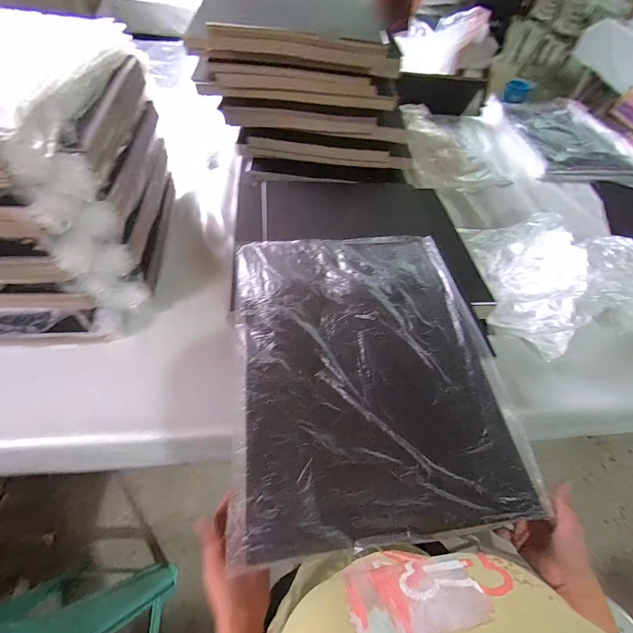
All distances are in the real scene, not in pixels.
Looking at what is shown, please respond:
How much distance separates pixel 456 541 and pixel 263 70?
976 mm

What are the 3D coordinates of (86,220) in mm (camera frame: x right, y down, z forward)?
(-357, -149, 488)

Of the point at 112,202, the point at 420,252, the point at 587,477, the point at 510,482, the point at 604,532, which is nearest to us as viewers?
the point at 510,482

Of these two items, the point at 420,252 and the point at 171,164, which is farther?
the point at 171,164

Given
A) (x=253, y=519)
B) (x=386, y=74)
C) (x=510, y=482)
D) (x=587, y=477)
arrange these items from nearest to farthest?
(x=253, y=519), (x=510, y=482), (x=386, y=74), (x=587, y=477)

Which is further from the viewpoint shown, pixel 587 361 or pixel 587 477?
pixel 587 477

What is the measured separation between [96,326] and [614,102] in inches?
114.83

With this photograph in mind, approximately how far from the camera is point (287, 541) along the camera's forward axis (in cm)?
34.9

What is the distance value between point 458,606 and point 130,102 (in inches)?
31.69

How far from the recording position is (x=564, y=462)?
4.375ft

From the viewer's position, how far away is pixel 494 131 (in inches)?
47.36

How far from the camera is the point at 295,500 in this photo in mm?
374

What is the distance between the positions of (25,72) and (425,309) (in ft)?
2.383

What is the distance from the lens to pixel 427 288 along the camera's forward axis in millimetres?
577

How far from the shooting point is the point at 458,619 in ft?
0.706

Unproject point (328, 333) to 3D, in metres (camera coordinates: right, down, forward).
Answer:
(0.020, 0.028, 0.518)

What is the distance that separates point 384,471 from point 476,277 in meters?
0.439

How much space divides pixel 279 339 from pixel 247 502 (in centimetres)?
22.1

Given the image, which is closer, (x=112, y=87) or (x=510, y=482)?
(x=510, y=482)

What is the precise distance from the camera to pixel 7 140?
349 millimetres

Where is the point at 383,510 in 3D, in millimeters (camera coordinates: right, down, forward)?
(83, 240, 389)

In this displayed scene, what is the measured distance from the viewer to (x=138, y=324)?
63.0 centimetres

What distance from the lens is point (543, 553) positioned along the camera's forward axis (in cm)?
40.3
